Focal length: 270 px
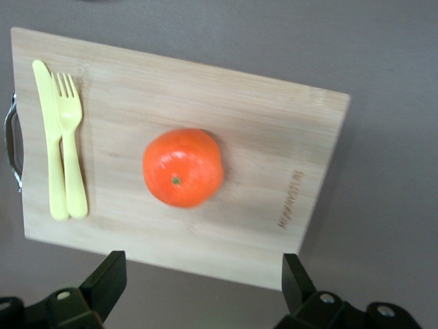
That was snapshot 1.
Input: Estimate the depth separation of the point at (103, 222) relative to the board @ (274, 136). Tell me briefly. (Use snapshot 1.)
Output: The gap is 44 mm.
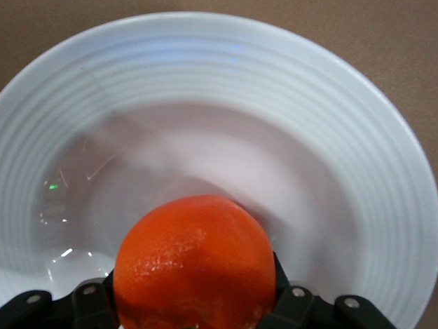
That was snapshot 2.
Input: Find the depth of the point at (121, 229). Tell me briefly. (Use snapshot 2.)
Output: About 153 mm.
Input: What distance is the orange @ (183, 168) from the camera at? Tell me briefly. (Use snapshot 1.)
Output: 227 mm from the camera.
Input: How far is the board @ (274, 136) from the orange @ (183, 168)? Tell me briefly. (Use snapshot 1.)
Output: Best guess: 100 mm.
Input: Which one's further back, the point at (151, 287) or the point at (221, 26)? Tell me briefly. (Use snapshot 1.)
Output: The more distant is the point at (151, 287).
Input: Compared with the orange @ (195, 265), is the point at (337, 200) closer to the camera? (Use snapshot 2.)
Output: no
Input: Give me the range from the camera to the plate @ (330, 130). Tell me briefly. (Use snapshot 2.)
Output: Close to 114 mm.
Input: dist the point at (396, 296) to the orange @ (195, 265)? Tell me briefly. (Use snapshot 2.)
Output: roughly 97 mm
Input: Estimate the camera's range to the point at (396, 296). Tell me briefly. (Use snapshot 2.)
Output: The point at (396, 296) sits about 124 mm away.
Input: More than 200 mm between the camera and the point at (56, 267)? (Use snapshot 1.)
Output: yes
